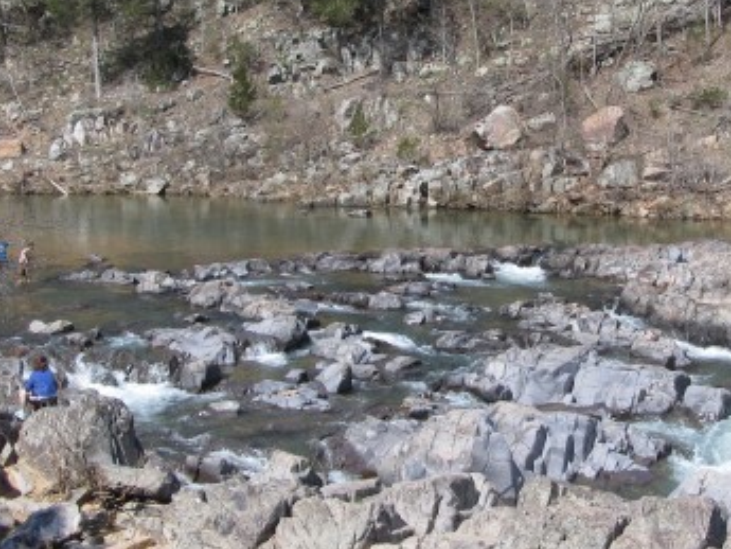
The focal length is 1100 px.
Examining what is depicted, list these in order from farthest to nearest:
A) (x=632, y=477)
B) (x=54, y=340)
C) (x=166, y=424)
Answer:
(x=54, y=340) > (x=166, y=424) > (x=632, y=477)

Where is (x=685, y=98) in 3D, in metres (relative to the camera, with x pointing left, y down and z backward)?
(-12.08, -6.65, -40.69)

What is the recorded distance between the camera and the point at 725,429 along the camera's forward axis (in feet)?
59.0

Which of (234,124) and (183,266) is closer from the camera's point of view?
(183,266)

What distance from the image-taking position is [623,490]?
52.6 ft

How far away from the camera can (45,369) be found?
751 inches

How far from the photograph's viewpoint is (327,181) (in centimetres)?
4377

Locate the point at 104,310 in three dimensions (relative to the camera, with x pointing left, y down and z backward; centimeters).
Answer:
(636, 84, -2757)

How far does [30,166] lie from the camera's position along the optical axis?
161 ft

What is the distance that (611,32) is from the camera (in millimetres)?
46389

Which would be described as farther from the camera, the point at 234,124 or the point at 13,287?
the point at 234,124

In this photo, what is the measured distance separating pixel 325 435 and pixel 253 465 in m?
1.59

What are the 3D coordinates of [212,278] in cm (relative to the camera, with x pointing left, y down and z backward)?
(411, 8, -3031)

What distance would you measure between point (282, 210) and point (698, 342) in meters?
21.9

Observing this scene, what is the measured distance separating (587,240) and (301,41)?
2399 cm

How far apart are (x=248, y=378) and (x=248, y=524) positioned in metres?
8.48

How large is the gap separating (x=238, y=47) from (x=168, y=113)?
4.46 metres

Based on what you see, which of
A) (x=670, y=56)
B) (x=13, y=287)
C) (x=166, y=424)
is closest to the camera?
(x=166, y=424)

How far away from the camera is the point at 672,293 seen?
2482cm

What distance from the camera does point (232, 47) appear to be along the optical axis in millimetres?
51573

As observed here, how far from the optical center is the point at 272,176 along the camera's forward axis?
45519 mm

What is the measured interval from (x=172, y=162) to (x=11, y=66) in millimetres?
15109
